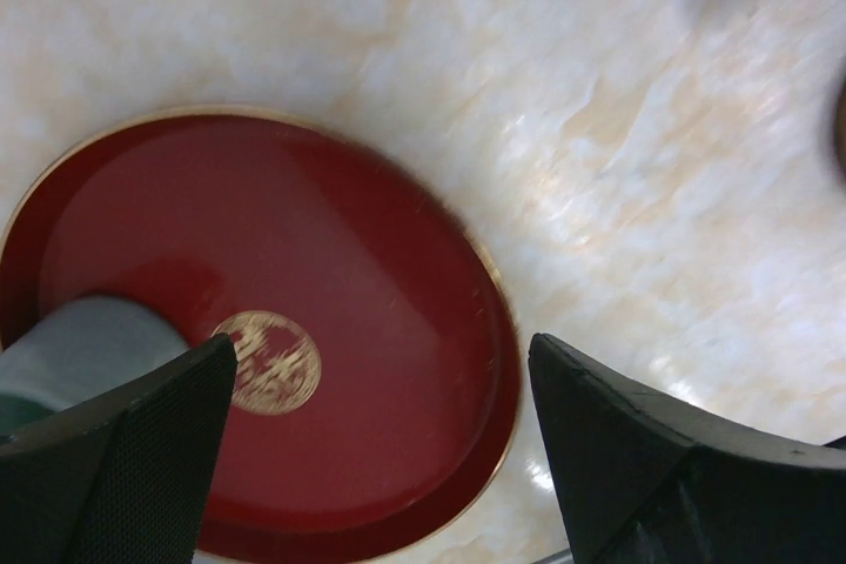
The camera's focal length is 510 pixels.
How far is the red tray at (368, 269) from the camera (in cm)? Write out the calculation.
Actual size ~ 29.0 cm
Opposite edges: (91, 142), (459, 514)
Size in pixels = sqrt((459 - 91)**2 + (514 - 142)**2) = 523 px
Distance = focal length * actual size / size in pixels = 510 * 29.0 / 523 = 28.3 cm
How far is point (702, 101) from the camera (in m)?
0.232
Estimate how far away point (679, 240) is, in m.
0.258
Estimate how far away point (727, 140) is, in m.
0.237
